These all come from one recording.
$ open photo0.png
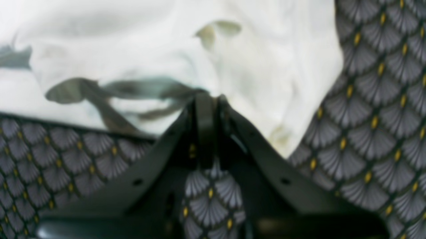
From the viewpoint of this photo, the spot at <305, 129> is 14 cm away.
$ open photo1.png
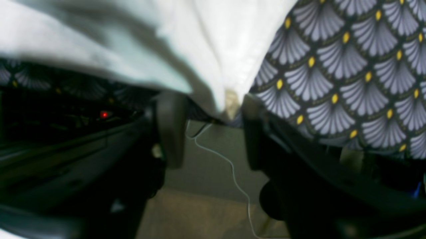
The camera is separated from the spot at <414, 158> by 13 cm.
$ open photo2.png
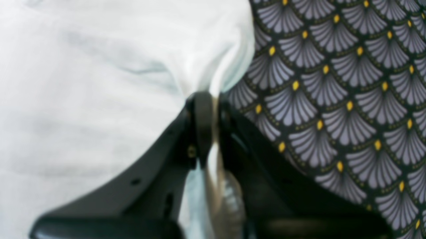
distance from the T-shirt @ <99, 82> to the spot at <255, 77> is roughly 10 cm
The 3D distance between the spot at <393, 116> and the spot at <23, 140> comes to 24 cm.
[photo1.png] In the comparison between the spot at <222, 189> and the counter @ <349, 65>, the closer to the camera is the counter @ <349, 65>.
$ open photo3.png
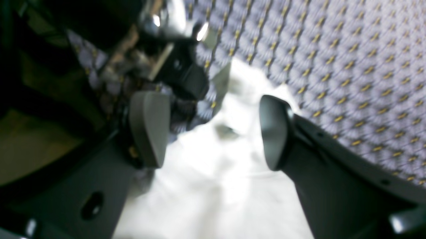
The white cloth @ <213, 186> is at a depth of 24 cm.
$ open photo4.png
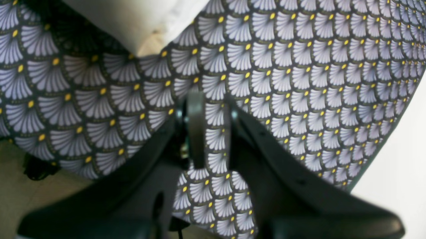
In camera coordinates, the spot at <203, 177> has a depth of 21 cm.
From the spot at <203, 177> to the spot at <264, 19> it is 18 cm.
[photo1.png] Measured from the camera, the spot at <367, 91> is 13 cm away.
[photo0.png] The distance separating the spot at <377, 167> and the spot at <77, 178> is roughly 26 cm.
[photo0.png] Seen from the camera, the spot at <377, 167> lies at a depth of 14 cm.
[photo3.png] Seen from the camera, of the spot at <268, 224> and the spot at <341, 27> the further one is the spot at <341, 27>.
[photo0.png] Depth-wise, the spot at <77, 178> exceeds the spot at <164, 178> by 11 cm.
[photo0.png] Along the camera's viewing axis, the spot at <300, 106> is 14 cm out.
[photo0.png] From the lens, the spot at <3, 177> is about 19 cm away.
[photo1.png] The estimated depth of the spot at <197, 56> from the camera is 11 cm.
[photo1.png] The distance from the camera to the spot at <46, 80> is 13 cm.
